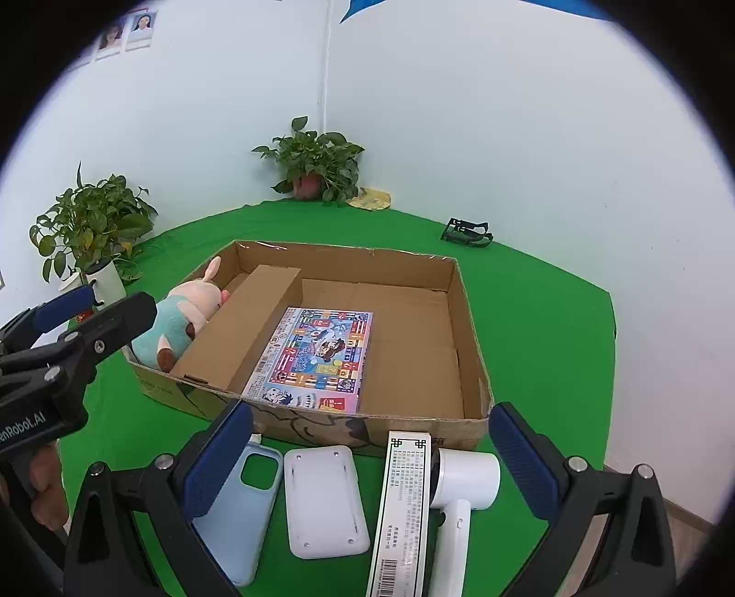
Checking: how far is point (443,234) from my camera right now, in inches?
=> 34 in
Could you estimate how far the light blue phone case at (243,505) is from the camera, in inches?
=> 8 in
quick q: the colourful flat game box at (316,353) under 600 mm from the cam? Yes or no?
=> yes
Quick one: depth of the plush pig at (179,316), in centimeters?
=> 29 cm
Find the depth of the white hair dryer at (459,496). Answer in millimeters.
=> 185 mm
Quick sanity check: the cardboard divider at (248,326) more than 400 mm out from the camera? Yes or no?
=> no
